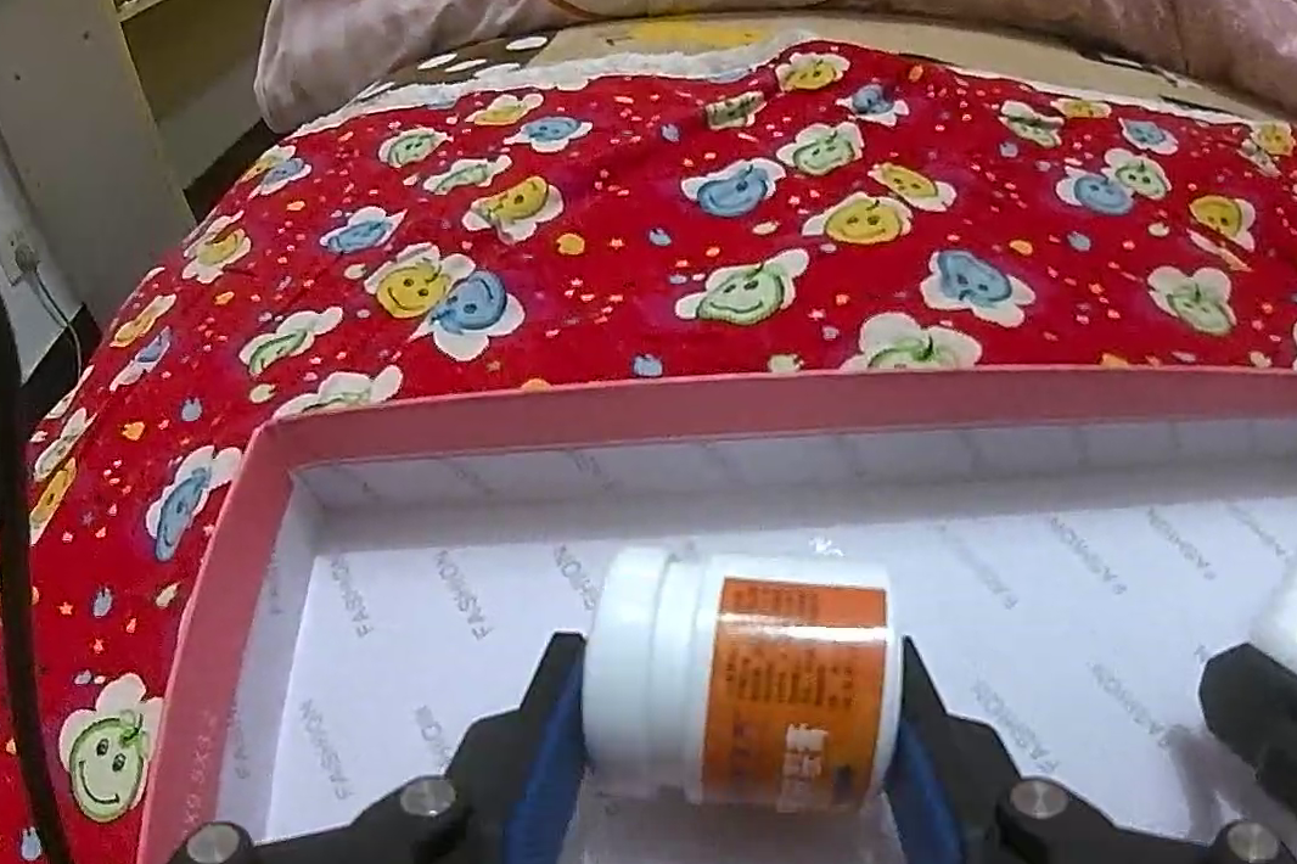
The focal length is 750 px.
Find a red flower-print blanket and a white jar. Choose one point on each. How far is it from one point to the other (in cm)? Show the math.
Red flower-print blanket: at (829, 206), depth ≈ 24.5 cm
White jar: at (734, 678), depth ≈ 9.3 cm
Offset across the image ≈ 12.2 cm
Depth offset = 24.5 - 9.3 = 15.2 cm
Straight-line distance = √(offset across the image² + depth offset²) = √(12.2² + 15.2²) = 19.5 cm
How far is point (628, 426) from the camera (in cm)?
14.1
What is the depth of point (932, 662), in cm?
13.6
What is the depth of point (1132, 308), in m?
0.22
